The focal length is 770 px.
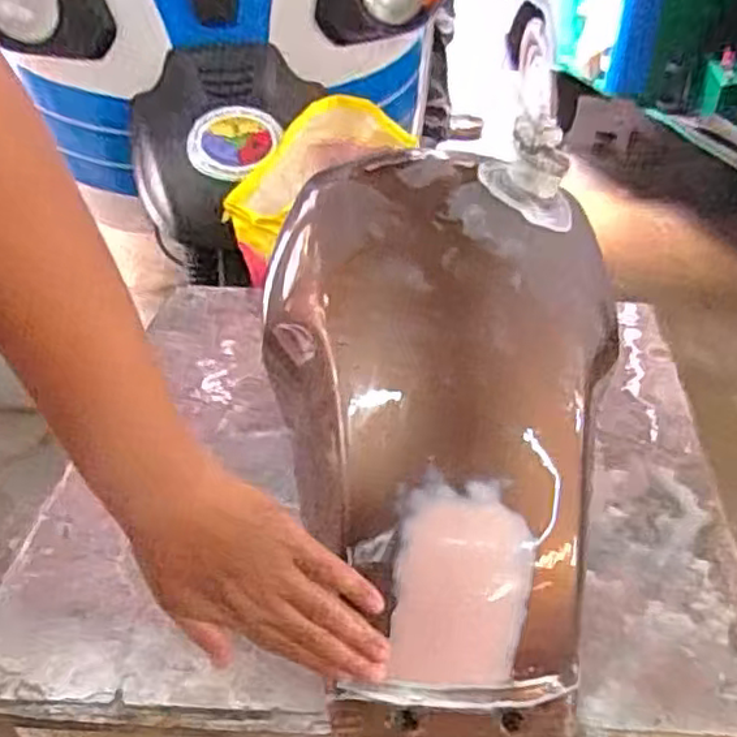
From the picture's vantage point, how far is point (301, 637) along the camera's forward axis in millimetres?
469

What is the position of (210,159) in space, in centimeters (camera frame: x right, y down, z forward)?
(-29.9, -38.5, 161.4)

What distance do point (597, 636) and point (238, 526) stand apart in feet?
0.931

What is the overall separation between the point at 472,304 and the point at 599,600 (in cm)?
24.7

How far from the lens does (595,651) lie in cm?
53.0

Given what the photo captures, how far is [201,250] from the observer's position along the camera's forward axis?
173.0 centimetres

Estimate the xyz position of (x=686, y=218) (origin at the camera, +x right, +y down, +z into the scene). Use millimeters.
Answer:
(1124, -497, 2735)

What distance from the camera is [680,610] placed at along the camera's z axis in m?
0.559

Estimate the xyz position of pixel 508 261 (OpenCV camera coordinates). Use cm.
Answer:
(10.7, -7.3, 58.5)

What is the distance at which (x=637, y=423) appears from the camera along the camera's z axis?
0.753 m

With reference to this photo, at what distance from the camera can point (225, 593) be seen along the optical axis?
456mm

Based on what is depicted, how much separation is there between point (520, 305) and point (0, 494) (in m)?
1.483

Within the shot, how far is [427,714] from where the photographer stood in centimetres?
46.2

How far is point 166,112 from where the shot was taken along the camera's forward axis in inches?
66.00

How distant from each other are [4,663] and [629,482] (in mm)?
532

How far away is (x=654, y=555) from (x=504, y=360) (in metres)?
0.222

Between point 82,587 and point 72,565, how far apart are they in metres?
0.029

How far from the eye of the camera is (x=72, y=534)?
2.144ft
